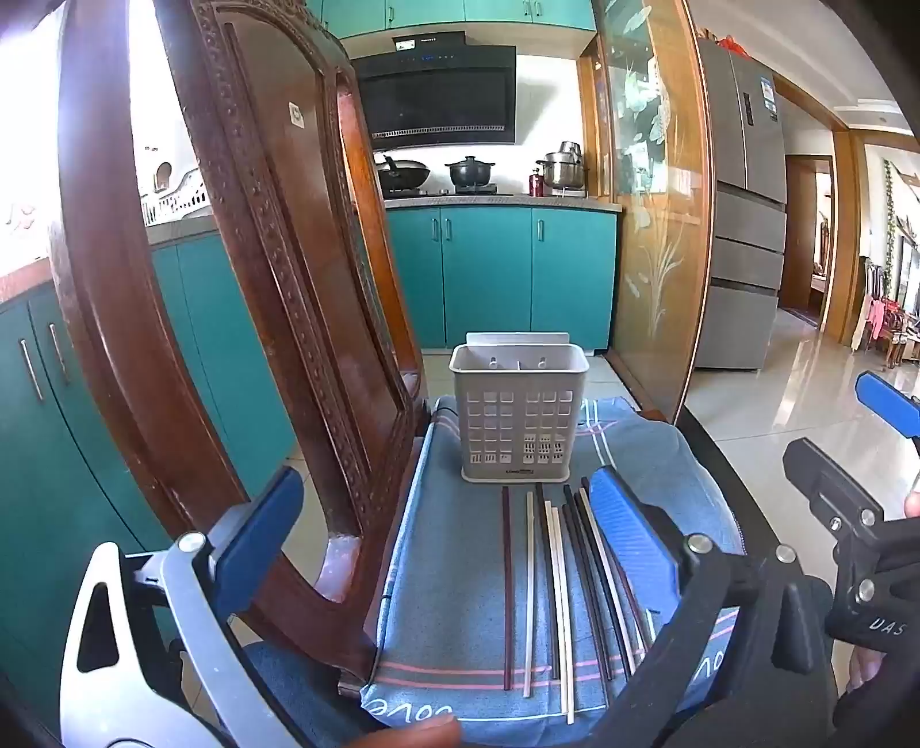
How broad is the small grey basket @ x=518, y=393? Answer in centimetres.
about 13.1cm
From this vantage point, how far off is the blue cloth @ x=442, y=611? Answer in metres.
about 0.261m
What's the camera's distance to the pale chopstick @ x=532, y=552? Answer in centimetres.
about 31.6cm
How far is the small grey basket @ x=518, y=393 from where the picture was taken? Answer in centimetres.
about 36.0cm
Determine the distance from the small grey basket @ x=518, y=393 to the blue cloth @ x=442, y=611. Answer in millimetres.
about 228mm
